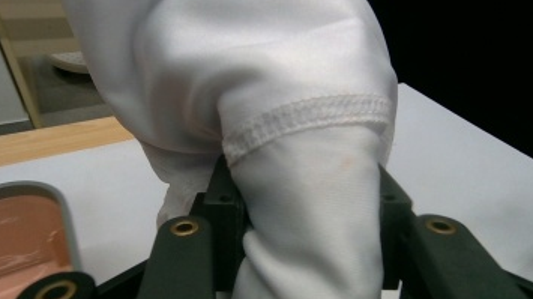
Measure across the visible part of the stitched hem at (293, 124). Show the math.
Actual span ≈ 4.0 cm
Endpoints: (224, 143), (388, 100)
Span in the image = √((388 − 224)² + (143 − 100)²) = 170 px
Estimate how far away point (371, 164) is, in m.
0.073
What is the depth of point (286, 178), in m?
0.070
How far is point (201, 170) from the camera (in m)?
0.109
